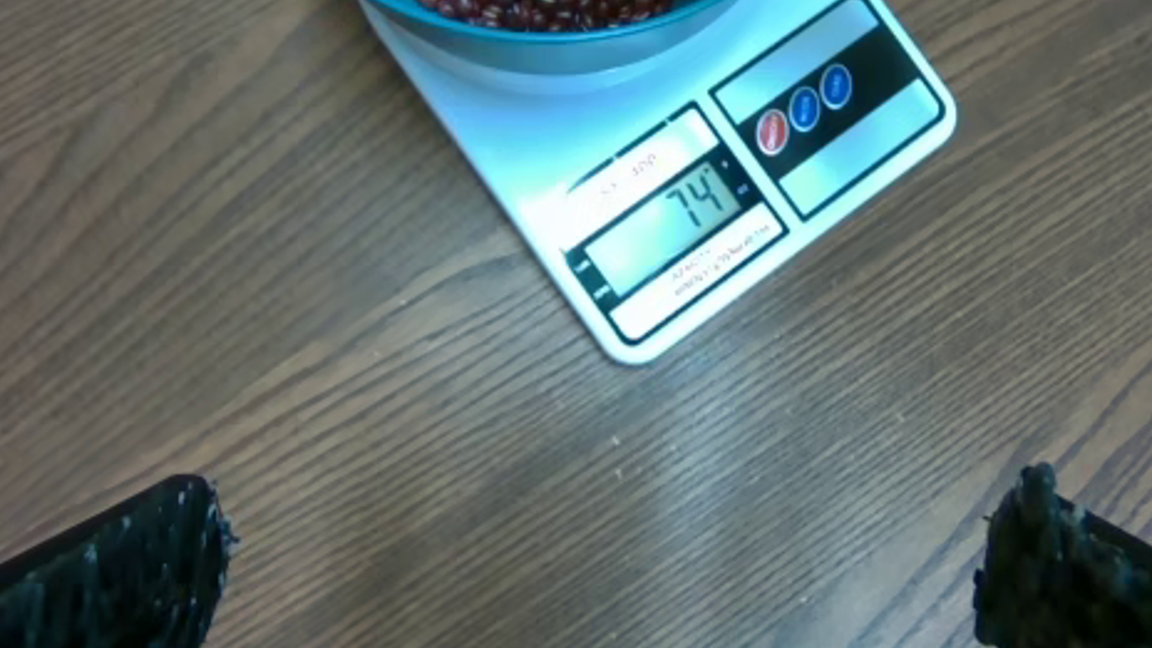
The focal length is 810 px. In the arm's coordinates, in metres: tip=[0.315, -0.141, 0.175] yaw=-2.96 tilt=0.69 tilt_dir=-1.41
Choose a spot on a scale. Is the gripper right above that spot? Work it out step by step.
Scale: pixel (679, 175)
Spot straight below the gripper: (606, 462)
Error right in the picture ≈ 0.022 m
Error up in the picture ≈ 0.095 m
Picture right, in the arm's axes = (cos(yaw), sin(yaw)) = (cos(-2.96), sin(-2.96)) = (-0.984, -0.181)
Picture up, in the arm's axes = (-sin(yaw), cos(yaw)) = (0.181, -0.984)
Move = error right × picture right + error up × picture up = 0.022 × (-0.984, -0.181) + 0.095 × (0.181, -0.984) = (-0.004, -0.097) m
Target = tip + move = (0.315, -0.141) + (-0.004, -0.097) = (0.311, -0.238) m
Distance to move = √((-0.004)² + (-0.097)²) = 0.097 m
Lined up (within 0.02 m)? 0.097 ≥ 0.02, so no
